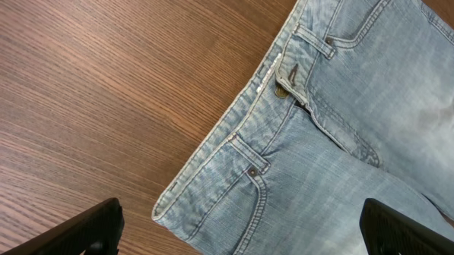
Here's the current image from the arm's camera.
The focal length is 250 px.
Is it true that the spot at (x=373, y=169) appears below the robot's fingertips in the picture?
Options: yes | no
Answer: no
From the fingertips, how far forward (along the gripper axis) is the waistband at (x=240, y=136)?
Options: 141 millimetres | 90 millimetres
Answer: 141 millimetres
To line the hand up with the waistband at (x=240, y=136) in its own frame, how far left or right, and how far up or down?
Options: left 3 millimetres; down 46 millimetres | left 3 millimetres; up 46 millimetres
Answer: left 3 millimetres; down 46 millimetres
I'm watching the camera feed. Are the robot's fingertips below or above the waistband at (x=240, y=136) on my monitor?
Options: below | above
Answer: below
